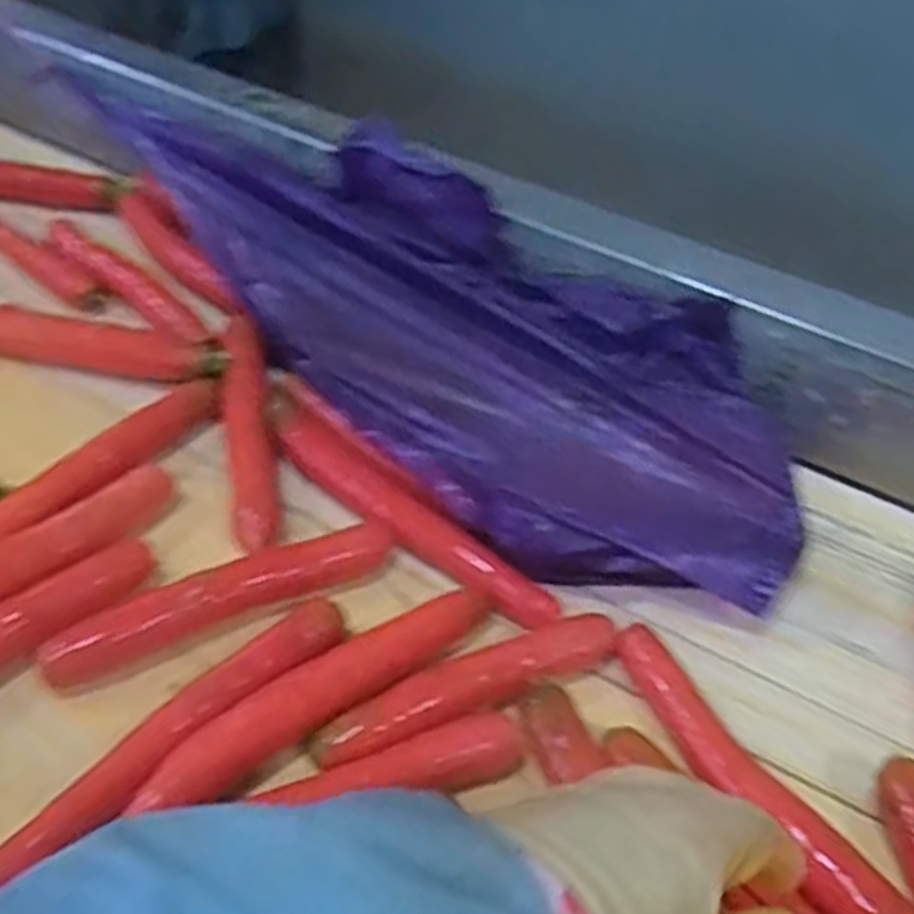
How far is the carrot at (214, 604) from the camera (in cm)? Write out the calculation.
Edges: (39, 668), (387, 533)
Real size: about 23.7 cm
Size in the image = sqrt((387 - 39)^2 + (668 - 533)^2) = 373 px
Focal length: about 980 px
Distance = focal length * real size / size in the image = 980 * 23.7 / 373 = 62.3 cm
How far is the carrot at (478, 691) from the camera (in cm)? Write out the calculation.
Edges: (317, 743), (617, 631)
Real size: about 19.1 cm
Size in the image = sqrt((617 - 317)^2 + (743 - 631)^2) = 320 px
Distance = focal length * real size / size in the image = 980 * 19.1 / 320 = 58.5 cm
